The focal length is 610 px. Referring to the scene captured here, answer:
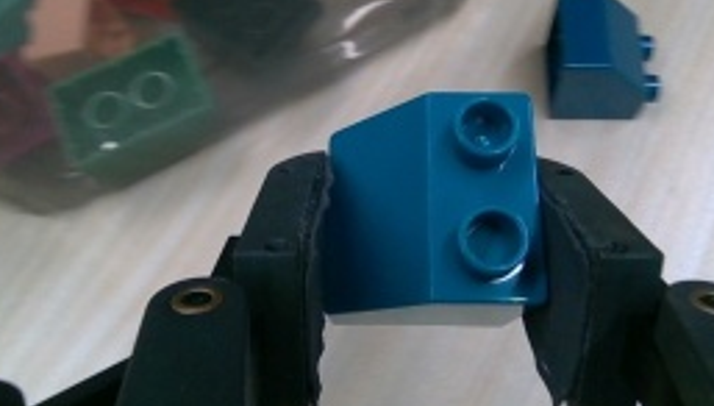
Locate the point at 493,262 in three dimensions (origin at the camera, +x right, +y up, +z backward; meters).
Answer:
(0.019, -0.008, -0.086)

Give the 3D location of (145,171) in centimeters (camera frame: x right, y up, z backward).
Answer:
(-7.5, 1.2, -21.6)

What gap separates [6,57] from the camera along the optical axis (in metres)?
0.141

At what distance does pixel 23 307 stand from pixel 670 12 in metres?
0.252

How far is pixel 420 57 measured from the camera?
0.224 m

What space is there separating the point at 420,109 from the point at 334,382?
0.116m

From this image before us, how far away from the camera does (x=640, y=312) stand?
74 mm

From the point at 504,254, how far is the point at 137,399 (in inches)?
2.04

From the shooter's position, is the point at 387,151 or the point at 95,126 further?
the point at 95,126

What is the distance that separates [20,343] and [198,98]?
0.328 ft

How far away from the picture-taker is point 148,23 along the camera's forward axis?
154 millimetres

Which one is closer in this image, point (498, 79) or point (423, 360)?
point (423, 360)

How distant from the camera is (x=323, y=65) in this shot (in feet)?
0.705

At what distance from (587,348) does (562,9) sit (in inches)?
5.54

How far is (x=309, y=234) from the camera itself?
0.269 feet

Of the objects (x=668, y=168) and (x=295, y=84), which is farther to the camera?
(x=295, y=84)

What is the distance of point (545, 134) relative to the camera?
0.205 meters

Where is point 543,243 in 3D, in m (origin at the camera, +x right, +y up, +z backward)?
(0.027, -0.006, -0.088)

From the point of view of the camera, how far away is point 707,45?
20.9cm

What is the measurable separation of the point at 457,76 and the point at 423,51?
0.67 inches

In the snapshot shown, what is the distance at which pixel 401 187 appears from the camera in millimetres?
92

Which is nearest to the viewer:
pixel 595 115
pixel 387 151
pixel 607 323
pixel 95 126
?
pixel 607 323

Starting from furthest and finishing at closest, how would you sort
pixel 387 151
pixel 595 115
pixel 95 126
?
1. pixel 595 115
2. pixel 95 126
3. pixel 387 151
